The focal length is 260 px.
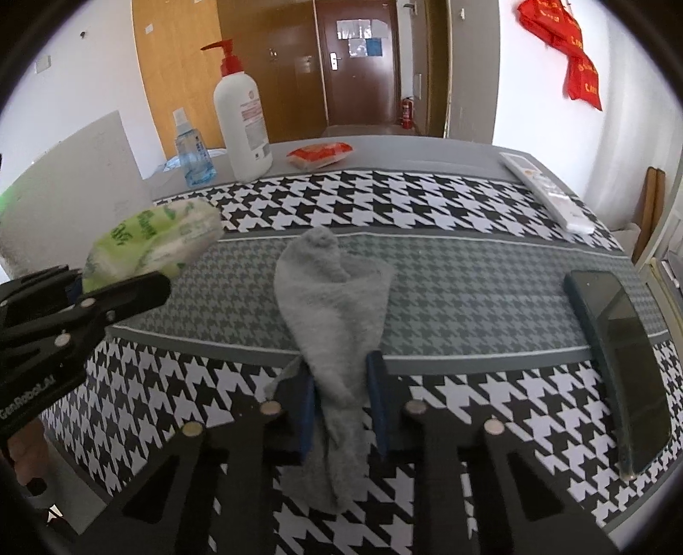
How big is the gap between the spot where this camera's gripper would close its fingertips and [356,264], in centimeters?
6.1

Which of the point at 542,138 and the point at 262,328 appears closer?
the point at 262,328

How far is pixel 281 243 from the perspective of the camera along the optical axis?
20.5cm

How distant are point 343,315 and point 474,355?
7.5 cm

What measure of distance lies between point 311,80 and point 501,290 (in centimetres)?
320.3

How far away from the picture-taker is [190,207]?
120mm

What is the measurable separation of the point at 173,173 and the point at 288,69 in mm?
1989

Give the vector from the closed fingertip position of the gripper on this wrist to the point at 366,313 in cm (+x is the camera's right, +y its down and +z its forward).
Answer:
(1.1, -2.5, 0.4)

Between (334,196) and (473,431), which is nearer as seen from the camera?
(473,431)

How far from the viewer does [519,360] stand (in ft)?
0.393

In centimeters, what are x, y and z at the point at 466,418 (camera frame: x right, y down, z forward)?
(6.0, 6.2, 10.5)

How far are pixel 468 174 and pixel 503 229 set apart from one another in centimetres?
11.8

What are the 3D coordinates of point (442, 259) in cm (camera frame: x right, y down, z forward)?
(7.2, -2.3, 17.7)

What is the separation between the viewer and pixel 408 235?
0.649 feet

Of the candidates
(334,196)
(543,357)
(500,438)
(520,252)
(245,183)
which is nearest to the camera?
(500,438)

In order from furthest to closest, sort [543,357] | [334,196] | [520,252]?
[334,196] → [520,252] → [543,357]

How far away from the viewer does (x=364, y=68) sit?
246.6cm

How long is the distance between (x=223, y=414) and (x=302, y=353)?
5.8 centimetres

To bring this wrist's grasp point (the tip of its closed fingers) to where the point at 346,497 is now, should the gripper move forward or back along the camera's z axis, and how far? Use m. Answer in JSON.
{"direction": "back", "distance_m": 0.043}

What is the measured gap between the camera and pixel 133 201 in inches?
7.50

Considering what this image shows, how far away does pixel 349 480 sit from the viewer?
0.091 meters

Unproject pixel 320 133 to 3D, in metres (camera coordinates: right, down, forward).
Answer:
(-0.267, -1.970, 2.858)

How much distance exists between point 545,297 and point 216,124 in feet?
5.054

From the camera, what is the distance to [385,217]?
21.6 cm

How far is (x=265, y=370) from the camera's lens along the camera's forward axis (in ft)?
0.436

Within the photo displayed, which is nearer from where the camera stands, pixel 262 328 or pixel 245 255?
pixel 262 328

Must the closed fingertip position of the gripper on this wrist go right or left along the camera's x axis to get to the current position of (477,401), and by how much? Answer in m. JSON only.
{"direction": "right", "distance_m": 0.067}
